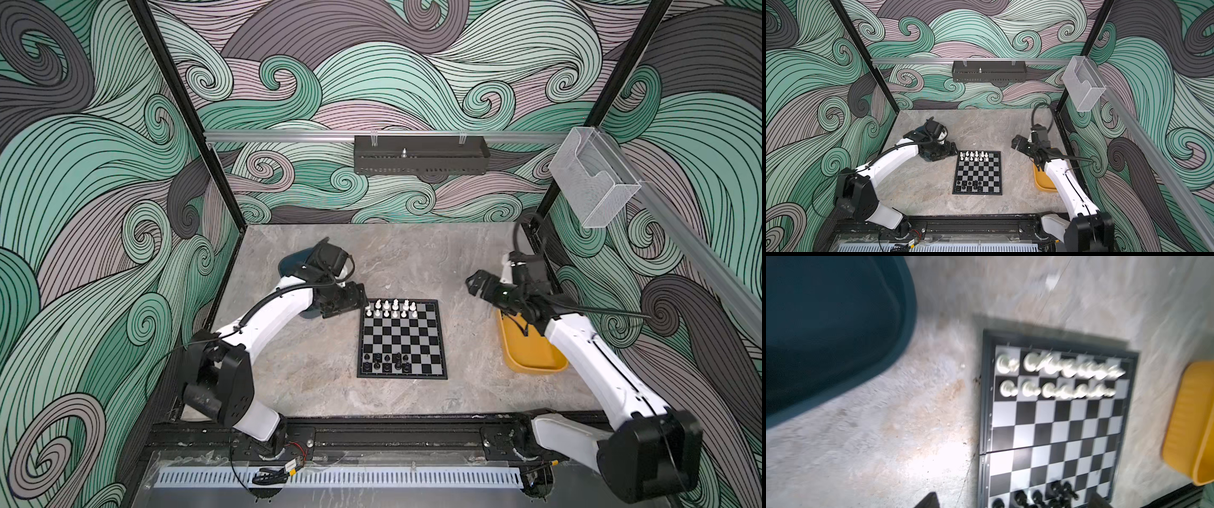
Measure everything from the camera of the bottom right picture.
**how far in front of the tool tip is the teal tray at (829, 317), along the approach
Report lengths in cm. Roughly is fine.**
9 cm along the approach axis.

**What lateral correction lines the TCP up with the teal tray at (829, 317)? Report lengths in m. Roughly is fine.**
About 0.14 m left.

